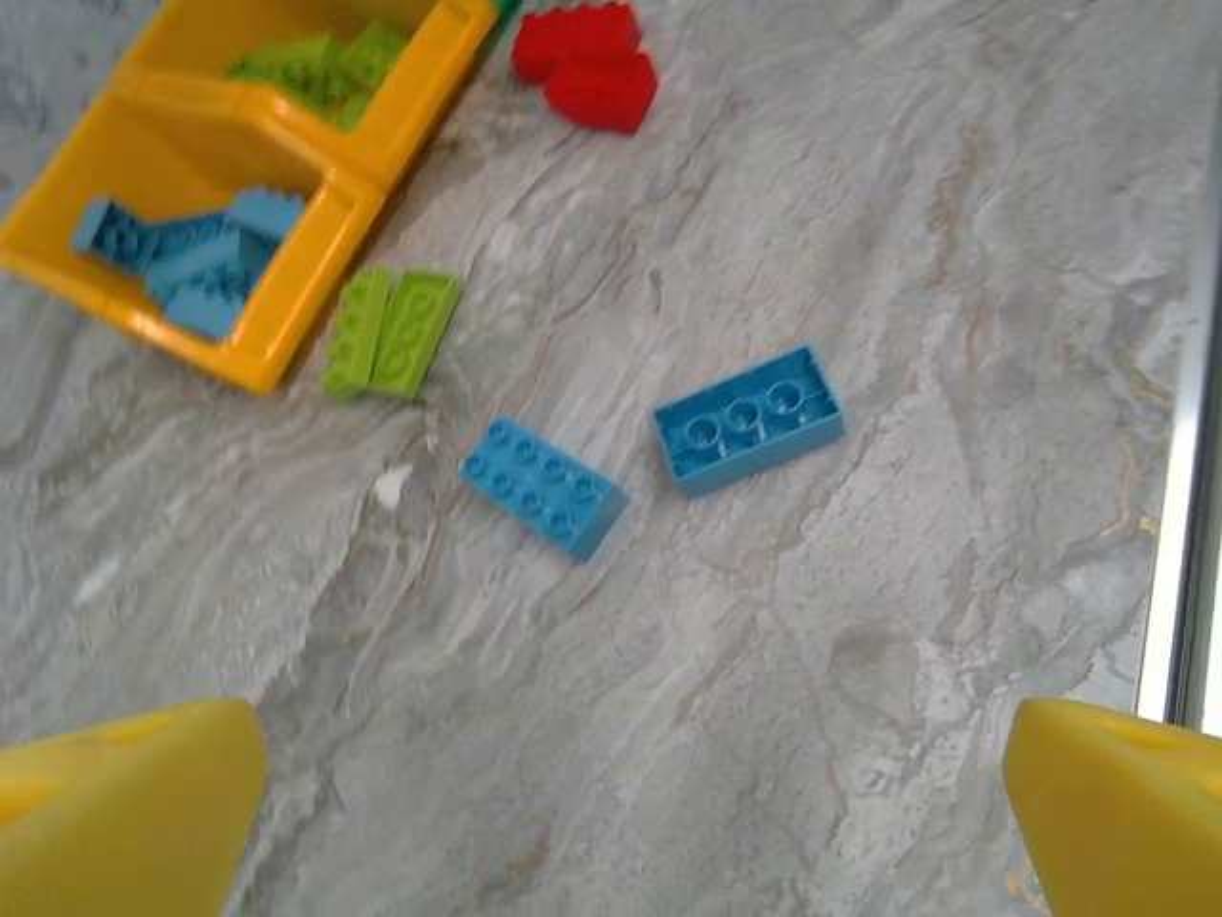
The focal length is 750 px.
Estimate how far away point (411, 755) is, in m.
0.29
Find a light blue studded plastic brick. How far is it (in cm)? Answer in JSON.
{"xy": [541, 486], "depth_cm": 29.5}
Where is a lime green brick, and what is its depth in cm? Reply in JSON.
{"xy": [422, 304], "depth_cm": 36.6}
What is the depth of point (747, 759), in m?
0.25
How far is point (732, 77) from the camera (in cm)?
36.2
